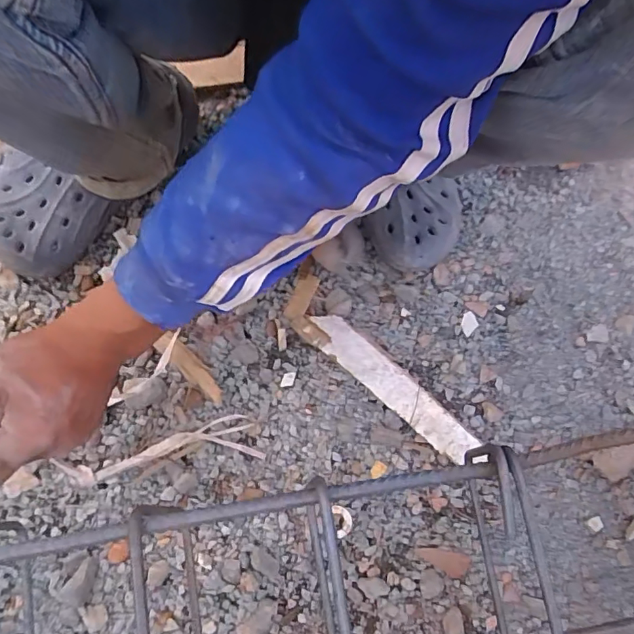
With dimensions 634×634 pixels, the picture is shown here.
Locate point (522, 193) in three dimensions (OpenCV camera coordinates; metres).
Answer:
(0.235, -0.137, 0.583)

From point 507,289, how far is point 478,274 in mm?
35

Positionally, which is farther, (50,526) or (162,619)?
(50,526)

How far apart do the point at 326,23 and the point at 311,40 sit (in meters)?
0.02

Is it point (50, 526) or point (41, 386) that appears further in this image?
point (50, 526)

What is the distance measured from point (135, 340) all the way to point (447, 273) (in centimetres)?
34.5

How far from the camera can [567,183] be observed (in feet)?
1.91

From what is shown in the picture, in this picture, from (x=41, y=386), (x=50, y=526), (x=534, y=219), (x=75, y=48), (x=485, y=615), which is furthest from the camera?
(x=534, y=219)

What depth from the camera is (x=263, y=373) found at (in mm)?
537

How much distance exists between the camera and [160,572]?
470mm

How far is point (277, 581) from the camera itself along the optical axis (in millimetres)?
459

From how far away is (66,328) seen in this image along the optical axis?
34.8cm

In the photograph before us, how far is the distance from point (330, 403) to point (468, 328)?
0.17 meters

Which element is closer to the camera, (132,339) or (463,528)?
(132,339)

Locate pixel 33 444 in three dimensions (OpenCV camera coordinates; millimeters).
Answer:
(-179, 83, 329)

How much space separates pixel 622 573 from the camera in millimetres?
437

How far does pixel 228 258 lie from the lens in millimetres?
323

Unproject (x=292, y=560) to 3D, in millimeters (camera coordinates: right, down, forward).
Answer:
(-24, 238, 464)

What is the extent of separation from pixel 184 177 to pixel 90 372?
0.14m

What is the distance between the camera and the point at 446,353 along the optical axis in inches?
20.75

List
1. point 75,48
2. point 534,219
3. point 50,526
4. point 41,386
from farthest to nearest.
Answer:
point 534,219 > point 50,526 > point 41,386 > point 75,48

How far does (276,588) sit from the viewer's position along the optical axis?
1.503 feet

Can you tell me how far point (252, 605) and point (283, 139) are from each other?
1.317 feet
